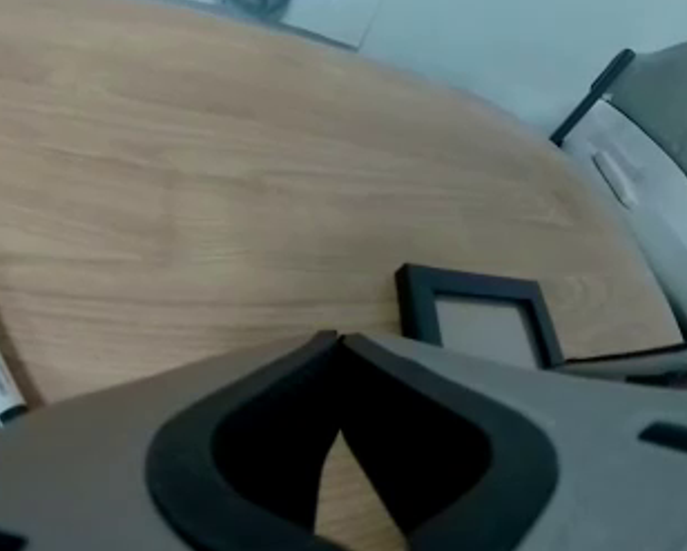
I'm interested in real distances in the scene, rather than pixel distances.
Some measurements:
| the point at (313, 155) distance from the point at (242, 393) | 17.6 centimeters |
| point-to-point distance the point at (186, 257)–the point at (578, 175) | 48.9 centimeters |
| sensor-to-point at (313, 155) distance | 21.9 centimeters |
